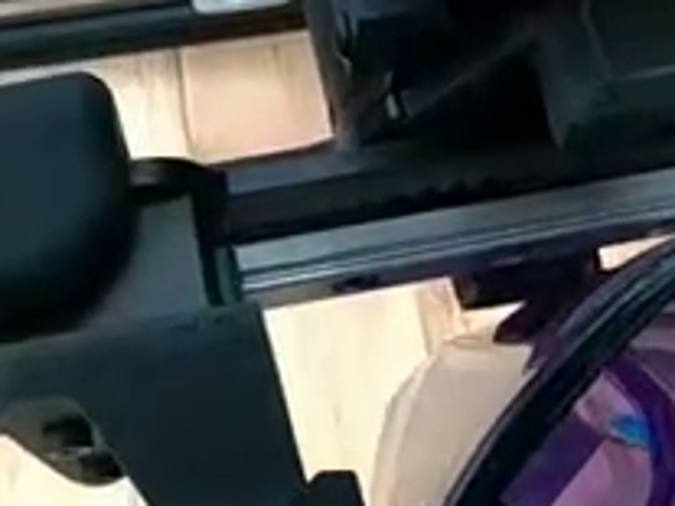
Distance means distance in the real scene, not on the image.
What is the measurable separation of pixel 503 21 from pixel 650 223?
0.03 metres

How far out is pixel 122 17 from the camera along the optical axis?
1.834ft

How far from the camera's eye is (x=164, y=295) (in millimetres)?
105

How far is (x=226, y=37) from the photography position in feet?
1.85

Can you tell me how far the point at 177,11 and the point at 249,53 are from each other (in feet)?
0.14

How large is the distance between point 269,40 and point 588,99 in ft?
1.53

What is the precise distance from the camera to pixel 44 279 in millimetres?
100

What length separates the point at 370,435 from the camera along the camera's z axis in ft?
1.39

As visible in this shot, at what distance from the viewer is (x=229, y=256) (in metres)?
0.12

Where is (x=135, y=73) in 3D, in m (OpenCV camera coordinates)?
(-0.106, -0.092, 0.554)

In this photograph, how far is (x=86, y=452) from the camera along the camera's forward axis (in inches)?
4.65

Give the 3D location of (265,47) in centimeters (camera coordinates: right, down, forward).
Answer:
(-3.9, -10.7, 56.2)

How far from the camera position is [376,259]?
0.417 ft

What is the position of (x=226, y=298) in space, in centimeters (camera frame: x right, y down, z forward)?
(-1.2, 0.5, 11.4)

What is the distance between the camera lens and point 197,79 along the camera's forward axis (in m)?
0.55

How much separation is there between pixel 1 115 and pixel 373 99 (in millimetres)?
42

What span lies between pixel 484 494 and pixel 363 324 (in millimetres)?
375
